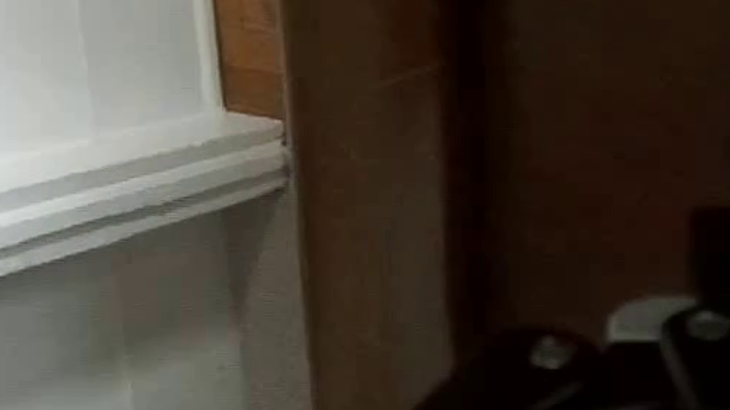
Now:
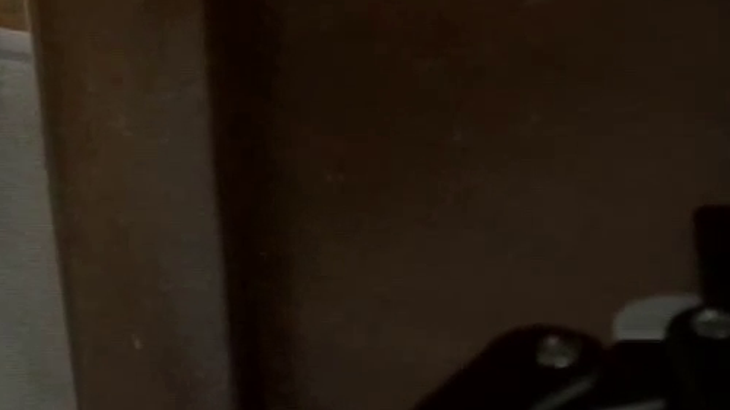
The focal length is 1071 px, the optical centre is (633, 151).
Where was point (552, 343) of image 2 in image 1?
on the gripper
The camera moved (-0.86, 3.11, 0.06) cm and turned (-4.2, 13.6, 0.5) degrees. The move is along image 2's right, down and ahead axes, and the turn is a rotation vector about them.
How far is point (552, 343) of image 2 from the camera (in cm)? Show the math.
In image 1: it moves with the camera, so can't triangulate
Depth ≈ 11.9 cm
